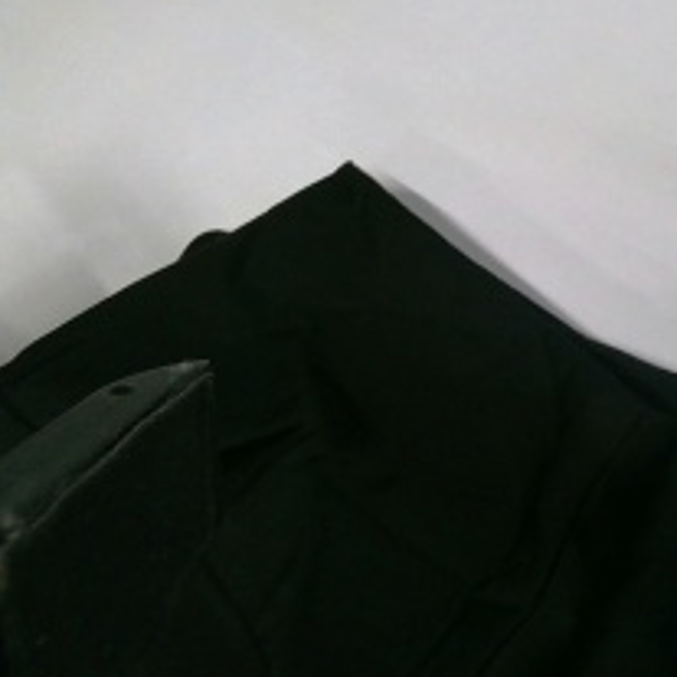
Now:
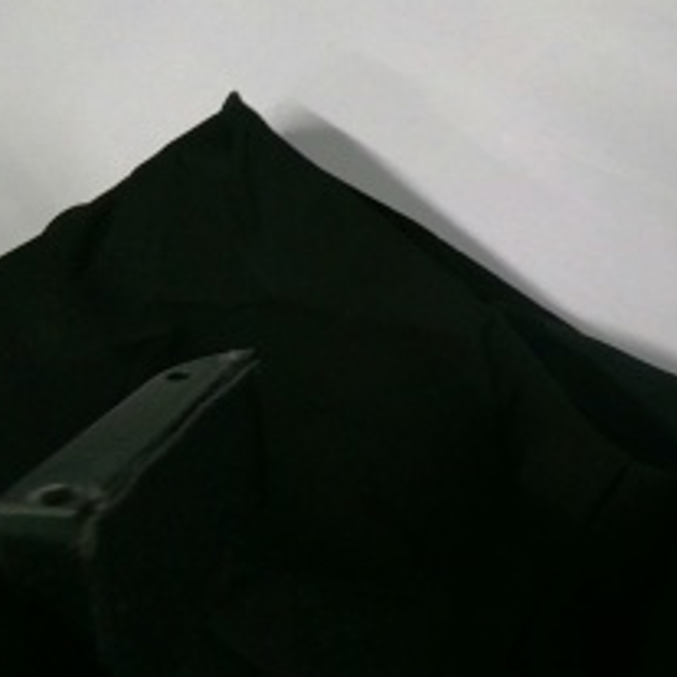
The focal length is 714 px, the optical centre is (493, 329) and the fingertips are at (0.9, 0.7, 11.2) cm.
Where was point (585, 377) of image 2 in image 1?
[612, 366]
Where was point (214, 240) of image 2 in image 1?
[335, 264]
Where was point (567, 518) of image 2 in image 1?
[596, 457]
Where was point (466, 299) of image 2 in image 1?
[525, 320]
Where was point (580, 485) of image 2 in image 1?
[606, 436]
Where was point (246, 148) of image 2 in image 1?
[364, 202]
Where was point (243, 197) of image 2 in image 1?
[360, 237]
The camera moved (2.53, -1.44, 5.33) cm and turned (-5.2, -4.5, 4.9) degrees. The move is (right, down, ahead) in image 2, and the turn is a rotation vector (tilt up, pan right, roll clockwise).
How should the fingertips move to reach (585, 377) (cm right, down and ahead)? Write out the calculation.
Match in image 1: (612, 366)
Lens distortion: small
With the camera's turn undone = (612, 366) rotated by (5.2, 4.5, -4.9) degrees = (670, 288)
Shift in y = 288 - 377 = -89 px
Pixels from centre = 288 - 329 = -41 px
Depth = (focal length * move down - pixels from centre * move ahead) / shift = (714 * (-1.44) - (-41) * 5.33) / (-89) = (-1028.16 - (-218.53)) / (-89) = -809.63 / (-89) = 9.1 cm
Right of the camera = (x - centre x) * depth / focal length = (585 - 493) * 9.1 / 714 = 1.2 cm
Down from the camera = (y - centre y) * depth / focal length = (377 - 329) * 9.1 / 714 = 0.6 cm
Offset = (right, down, depth) - fingertips = (1.2, 0.6, 9.1) - (0.9, 0.7, 11.2) = (0.3, -0.1, -2.1) cm
Between the fingers? yes
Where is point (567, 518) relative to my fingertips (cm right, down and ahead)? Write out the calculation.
Match in image 1: (596, 457)
Lens distortion: small
With the camera's turn undone = (596, 457) rotated by (5.2, 4.5, -4.9) degrees = (660, 381)
Shift in y = 381 - 518 = -137 px
Pixels from centre = 381 - 329 = 52 px
Depth = (focal length * move down - pixels from centre * move ahead) / shift = (714 * (-1.44) - 52 * 5.33) / (-137) = (-1028.16 - 277.16) / (-137) = -1305.32 / (-137) = 9.5 cm
Right of the camera = (x - centre x) * depth / focal length = (567 - 493) * 9.5 / 714 = 1.0 cm
Down from the camera = (y - centre y) * depth / focal length = (518 - 329) * 9.5 / 714 = 2.5 cm
Offset = (right, down, depth) - fingertips = (1.0, 2.5, 9.5) - (0.9, 0.7, 11.2) = (0.1, 1.8, -1.7) cm
Between the fingers? maybe
